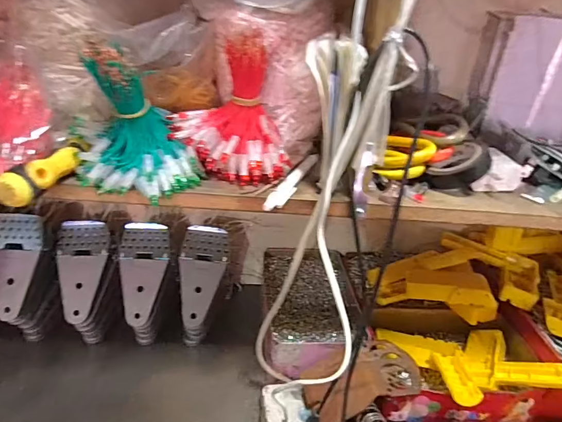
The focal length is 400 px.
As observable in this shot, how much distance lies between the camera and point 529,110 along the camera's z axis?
518mm

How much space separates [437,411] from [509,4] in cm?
51.3

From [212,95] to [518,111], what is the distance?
0.391 metres

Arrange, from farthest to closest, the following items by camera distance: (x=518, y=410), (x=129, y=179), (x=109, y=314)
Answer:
(x=109, y=314) > (x=518, y=410) > (x=129, y=179)

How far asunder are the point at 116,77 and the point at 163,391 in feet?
1.304

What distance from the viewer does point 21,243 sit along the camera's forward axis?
0.536 m

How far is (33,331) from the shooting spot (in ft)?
1.867

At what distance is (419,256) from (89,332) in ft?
1.633

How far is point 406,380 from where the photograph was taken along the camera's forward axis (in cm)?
46.6

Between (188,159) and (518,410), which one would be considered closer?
(188,159)

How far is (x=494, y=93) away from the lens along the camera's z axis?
50.9 cm

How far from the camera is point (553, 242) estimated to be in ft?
2.181

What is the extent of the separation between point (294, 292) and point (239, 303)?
0.121m

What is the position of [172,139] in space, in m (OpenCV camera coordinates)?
(-0.096, -0.063, 0.357)

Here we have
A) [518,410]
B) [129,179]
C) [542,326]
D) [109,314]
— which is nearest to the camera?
[129,179]

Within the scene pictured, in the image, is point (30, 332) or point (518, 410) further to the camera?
point (30, 332)

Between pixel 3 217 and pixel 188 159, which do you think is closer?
pixel 188 159

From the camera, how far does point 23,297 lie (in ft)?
1.741

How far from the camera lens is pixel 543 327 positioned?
0.529 m

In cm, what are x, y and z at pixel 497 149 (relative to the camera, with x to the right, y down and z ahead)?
(24.2, -6.8, 44.9)

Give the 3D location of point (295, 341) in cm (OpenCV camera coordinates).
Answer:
(1.9, 17.3, 52.8)

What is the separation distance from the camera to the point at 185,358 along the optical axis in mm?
565

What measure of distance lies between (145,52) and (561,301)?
60.9 centimetres
